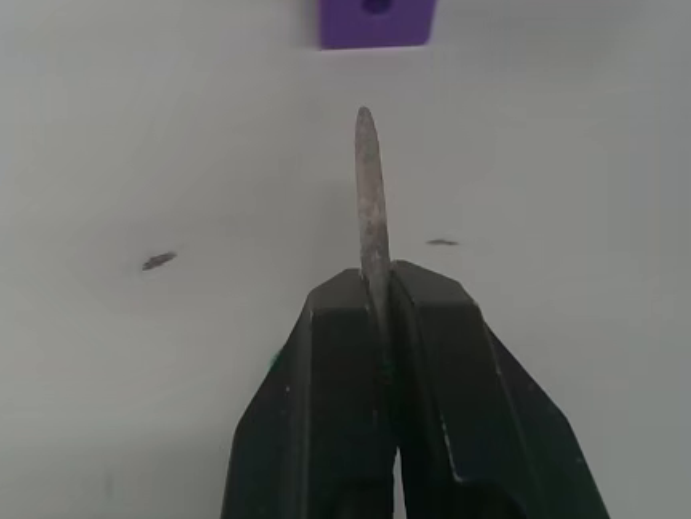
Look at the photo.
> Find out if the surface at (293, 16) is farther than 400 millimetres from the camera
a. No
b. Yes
a
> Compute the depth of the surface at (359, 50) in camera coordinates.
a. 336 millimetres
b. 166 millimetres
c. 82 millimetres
b
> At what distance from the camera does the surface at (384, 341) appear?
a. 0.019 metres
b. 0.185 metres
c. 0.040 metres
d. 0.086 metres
d
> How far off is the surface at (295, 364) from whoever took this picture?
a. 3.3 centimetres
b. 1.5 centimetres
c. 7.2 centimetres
c
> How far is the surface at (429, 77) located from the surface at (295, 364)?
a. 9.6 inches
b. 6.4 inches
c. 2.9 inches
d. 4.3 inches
d
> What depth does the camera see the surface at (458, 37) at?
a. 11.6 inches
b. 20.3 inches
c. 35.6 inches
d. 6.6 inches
d
